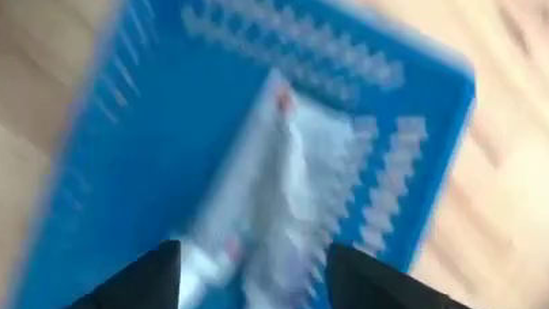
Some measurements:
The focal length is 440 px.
Based on the wrist camera, what up or down move of the end effector aligns it with the blue tray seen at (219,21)?
A) 5.4 centimeters down B) 5.4 centimeters up
=> B)
Should the TCP slide left or right to align with the blue tray?
A) right B) left
=> B)
Would the gripper still be short of the blue tray after advancing 4 centimeters in the direction it points?
A) No B) Yes
=> B)
